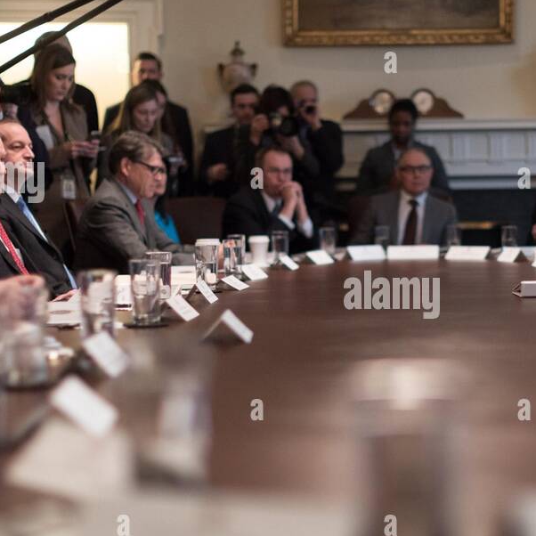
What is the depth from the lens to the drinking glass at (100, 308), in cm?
229.5
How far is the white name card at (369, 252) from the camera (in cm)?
600.8
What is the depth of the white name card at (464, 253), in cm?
577.0
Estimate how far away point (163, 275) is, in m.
3.109
